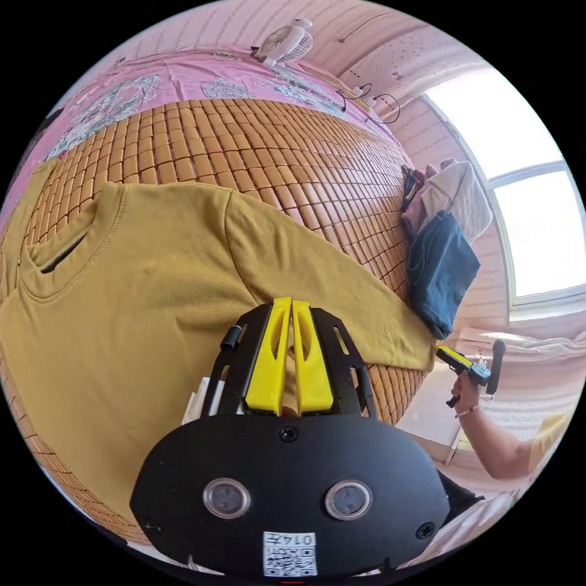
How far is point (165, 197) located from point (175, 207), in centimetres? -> 1.9cm
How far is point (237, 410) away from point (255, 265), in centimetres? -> 15.5cm
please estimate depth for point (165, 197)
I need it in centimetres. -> 14.2cm
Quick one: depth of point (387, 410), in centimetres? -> 29.4cm
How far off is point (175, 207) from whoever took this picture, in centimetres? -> 15.0cm
